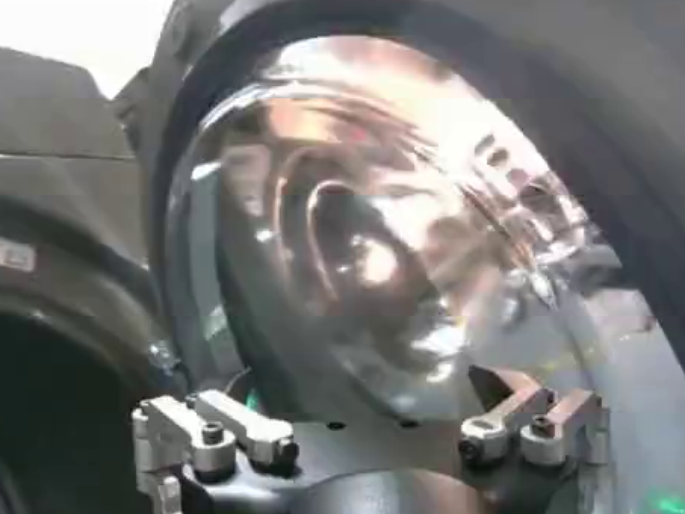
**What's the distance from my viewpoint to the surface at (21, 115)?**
Around 49.9 centimeters.

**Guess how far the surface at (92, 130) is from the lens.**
Around 56.6 centimeters.

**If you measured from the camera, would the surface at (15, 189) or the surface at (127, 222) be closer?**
It's the surface at (15, 189).

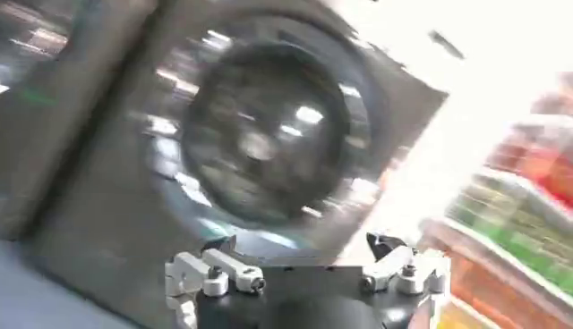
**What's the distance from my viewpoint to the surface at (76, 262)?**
Around 78.9 centimeters.

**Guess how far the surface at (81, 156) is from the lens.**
Around 78.3 centimeters.

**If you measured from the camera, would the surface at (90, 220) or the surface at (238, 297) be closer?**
It's the surface at (238, 297).

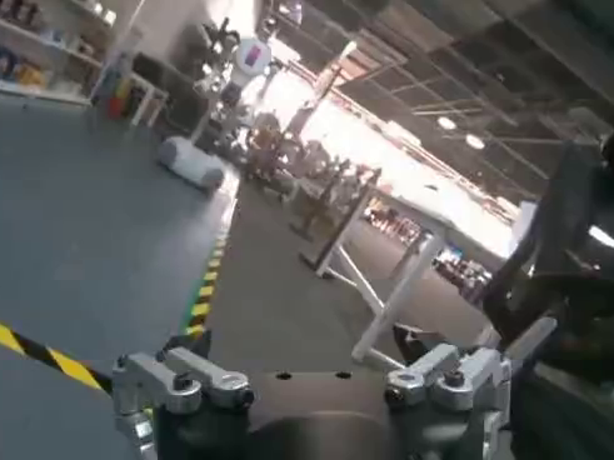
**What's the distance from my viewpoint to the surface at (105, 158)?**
Around 283.1 centimeters.

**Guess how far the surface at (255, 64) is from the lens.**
Around 359.1 centimeters.

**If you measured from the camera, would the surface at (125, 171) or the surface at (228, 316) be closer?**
It's the surface at (228, 316).

